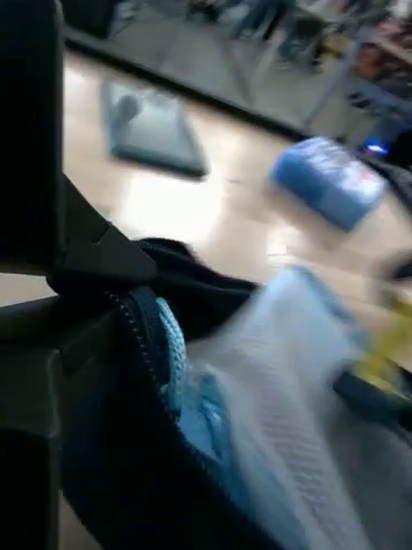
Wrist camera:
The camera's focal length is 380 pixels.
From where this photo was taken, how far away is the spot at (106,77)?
~520 mm
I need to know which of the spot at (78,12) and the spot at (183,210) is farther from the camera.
the spot at (78,12)
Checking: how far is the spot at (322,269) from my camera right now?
~424 mm
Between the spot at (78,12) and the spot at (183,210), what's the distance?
~3165 mm
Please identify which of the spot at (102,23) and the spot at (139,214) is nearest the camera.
the spot at (139,214)
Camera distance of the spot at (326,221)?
~515 mm
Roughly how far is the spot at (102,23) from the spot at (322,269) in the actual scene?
~3161 mm
